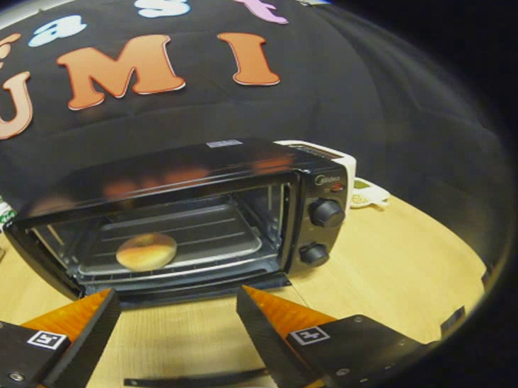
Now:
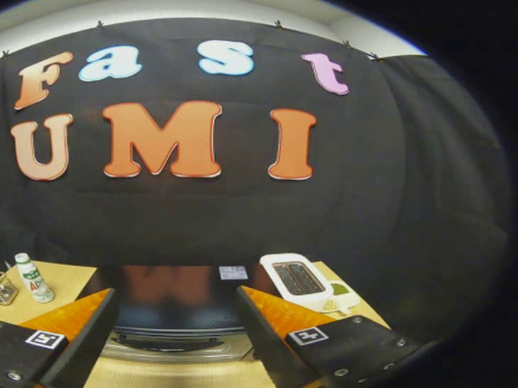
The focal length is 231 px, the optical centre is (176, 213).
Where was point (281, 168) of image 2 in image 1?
[246, 76]
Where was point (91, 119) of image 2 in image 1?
[47, 69]
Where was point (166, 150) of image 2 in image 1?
[125, 75]
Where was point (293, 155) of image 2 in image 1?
[253, 65]
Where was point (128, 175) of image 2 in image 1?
[93, 104]
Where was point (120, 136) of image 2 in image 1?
[78, 74]
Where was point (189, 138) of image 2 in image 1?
[144, 62]
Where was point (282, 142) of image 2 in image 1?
[238, 56]
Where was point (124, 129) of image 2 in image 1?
[80, 68]
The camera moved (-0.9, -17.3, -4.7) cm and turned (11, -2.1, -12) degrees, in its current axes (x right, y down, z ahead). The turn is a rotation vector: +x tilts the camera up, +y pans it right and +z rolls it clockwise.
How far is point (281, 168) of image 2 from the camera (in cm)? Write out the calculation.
In image 1: (246, 76)
Lens distortion: too large to triangulate
Estimated depth: about 74.6 cm
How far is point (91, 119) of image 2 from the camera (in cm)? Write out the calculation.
In image 1: (47, 69)
Lens distortion: too large to triangulate
Estimated depth: about 75.6 cm
